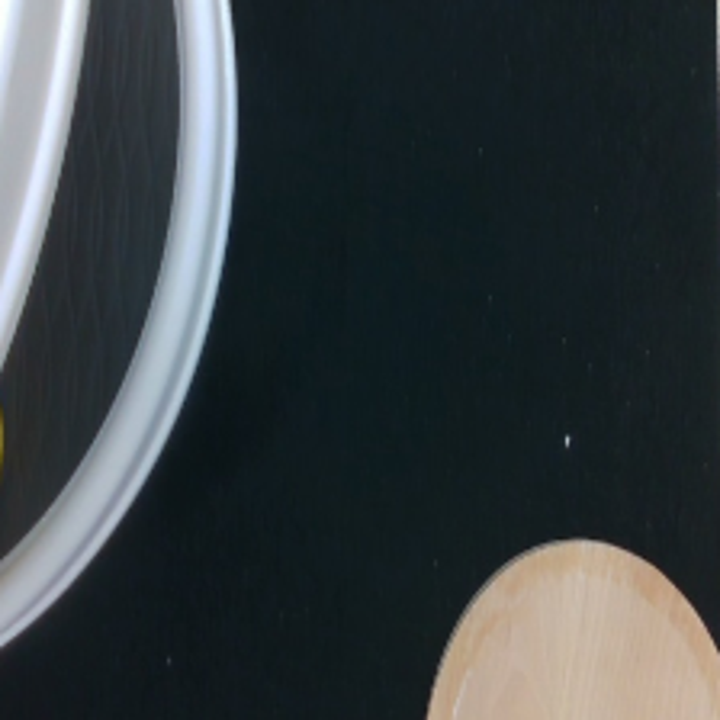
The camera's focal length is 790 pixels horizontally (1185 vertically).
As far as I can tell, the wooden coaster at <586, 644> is 299 millimetres from the camera.
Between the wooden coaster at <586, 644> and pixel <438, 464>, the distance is 71 millimetres.
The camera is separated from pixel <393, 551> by 315 millimetres.
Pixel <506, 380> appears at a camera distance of 316 millimetres.
